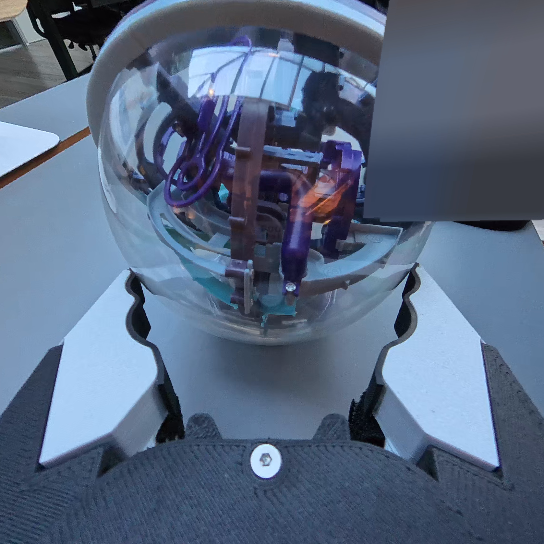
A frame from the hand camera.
Please tell me the depth of the grey worktop at column 30, row 254 as seen from the camera.

Around 0.238 m

Tell me the distance from the viewpoint to the maze ball at column 259, row 183.

Around 0.078 m

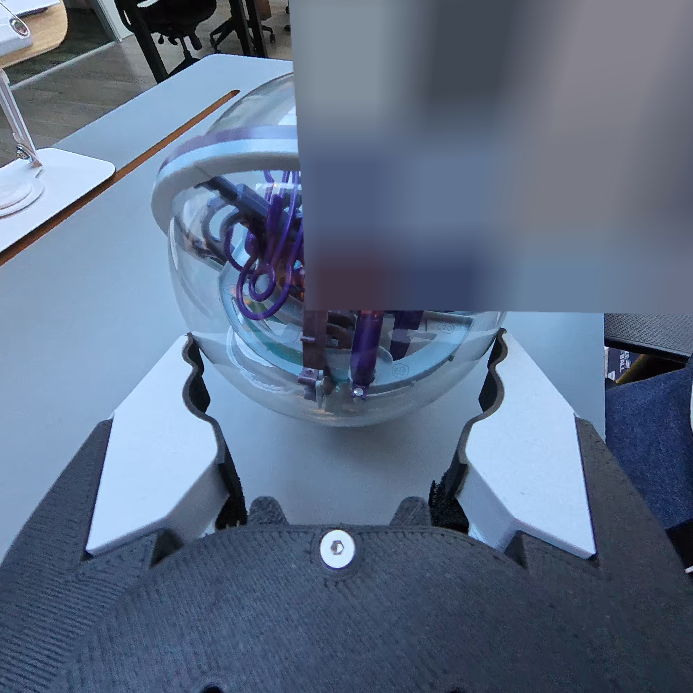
Please tell me the depth of the grey table at column 93, row 338 as seen from the camera.

Around 0.260 m

Tell me the distance from the viewpoint to the maze ball at column 239, row 262.

Around 0.101 m

